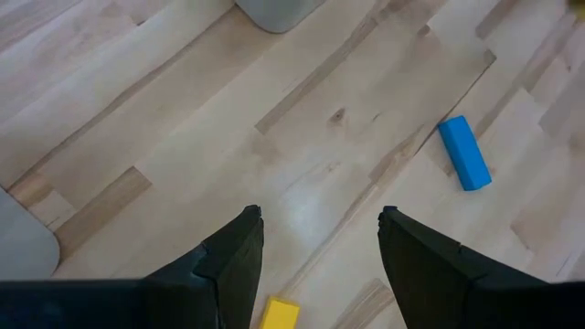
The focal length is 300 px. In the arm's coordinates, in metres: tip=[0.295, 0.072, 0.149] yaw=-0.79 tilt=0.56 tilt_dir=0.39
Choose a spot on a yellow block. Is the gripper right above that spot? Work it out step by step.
Yellow block: pixel (281, 313)
Where the gripper would land: (265, 218)
Error right in the picture ≈ 0.011 m
Error up in the picture ≈ -0.077 m
Picture right, in the arm's axes = (cos(yaw), sin(yaw)) = (cos(-0.79), sin(-0.79)) = (0.704, -0.710)
Picture up, in the arm's axes = (-sin(yaw), cos(yaw)) = (0.710, 0.704)
Move = error right × picture right + error up × picture up = 0.011 × (0.704, -0.710) + (-0.077) × (0.710, 0.704) = (-0.047, -0.062) m
Goal = tip + move = (0.295, 0.072) + (-0.047, -0.062) = (0.248, 0.010) m
Distance to move = √((-0.047)² + (-0.062)²) = 0.078 m
Lined up (within 0.02 m)? 0.078 ≥ 0.02, so no
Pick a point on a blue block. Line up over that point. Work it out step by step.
Blue block: pixel (455, 132)
Where the gripper would land: (265, 218)
Error right in the picture ≈ 0.190 m
Error up in the picture ≈ 0.084 m
Picture right, in the arm's axes = (cos(yaw), sin(yaw)) = (cos(-0.79), sin(-0.79)) = (0.704, -0.710)
Picture up, in the arm's axes = (-sin(yaw), cos(yaw)) = (0.710, 0.704)
Move = error right × picture right + error up × picture up = 0.190 × (0.704, -0.710) + 0.084 × (0.710, 0.704) = (0.193, -0.076) m
Goal = tip + move = (0.295, 0.072) + (0.193, -0.076) = (0.488, -0.004) m
Distance to move = √(0.193² + (-0.076)²) = 0.207 m
Lined up to begin with (within 0.02 m)? 0.207 ≥ 0.02, so no
